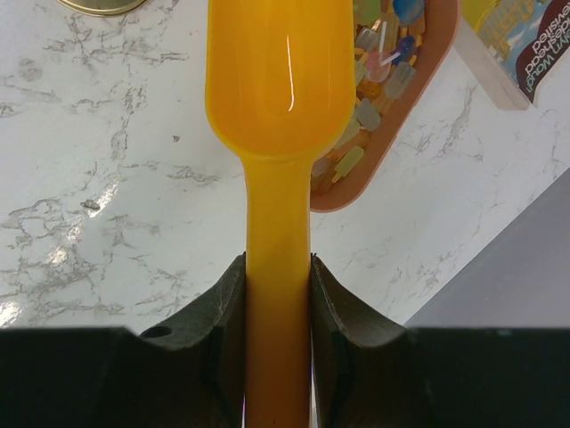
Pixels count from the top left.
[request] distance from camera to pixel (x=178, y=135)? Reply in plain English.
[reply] It's 26.2 cm away.
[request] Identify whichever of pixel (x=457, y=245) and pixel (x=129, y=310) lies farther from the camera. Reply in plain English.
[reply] Pixel (x=457, y=245) is more distant.
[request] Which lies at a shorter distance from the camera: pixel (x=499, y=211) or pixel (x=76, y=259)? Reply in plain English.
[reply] That would be pixel (x=76, y=259).
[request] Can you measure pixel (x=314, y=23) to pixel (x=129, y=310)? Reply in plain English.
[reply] Looks like 28.0 cm.
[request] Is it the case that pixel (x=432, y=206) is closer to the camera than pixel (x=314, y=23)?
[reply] no
